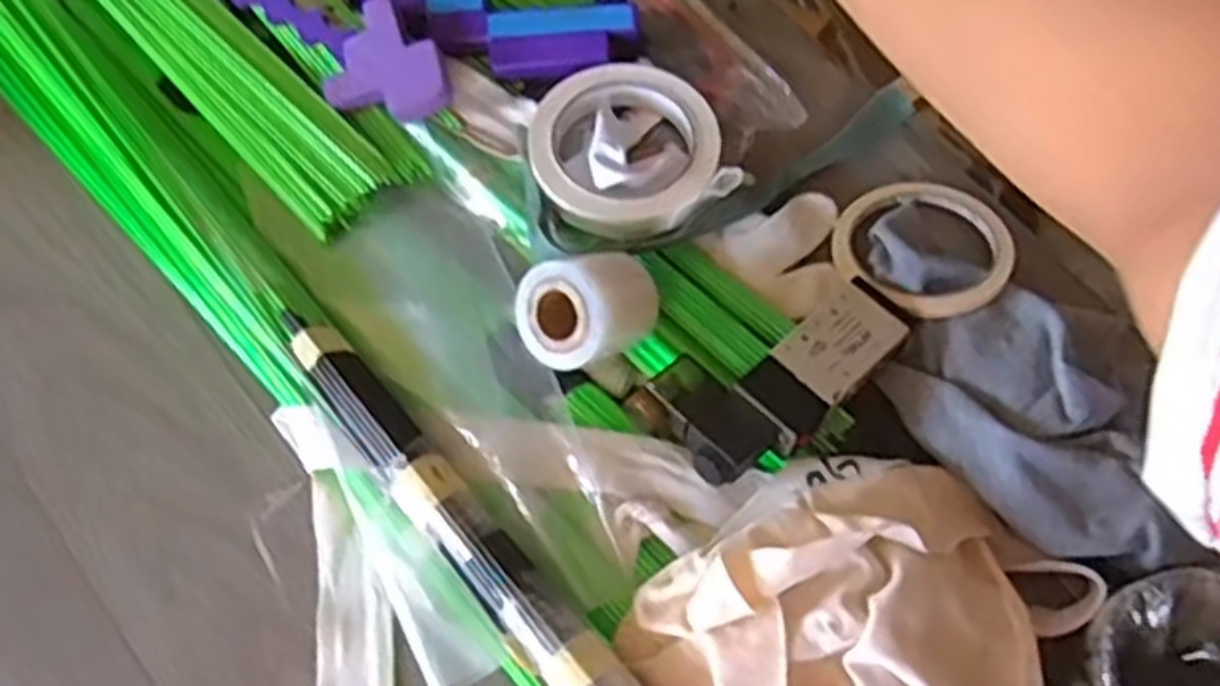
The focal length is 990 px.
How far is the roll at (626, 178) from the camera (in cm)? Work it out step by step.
Opposite edges: (525, 153), (721, 153)
Physical span ≈ 10.7 cm
Apparent span = 721 - 525 = 196 px
Distance from the camera = focal length * physical span / apparent span = 990 * 10.7 / 196 = 54.0 cm
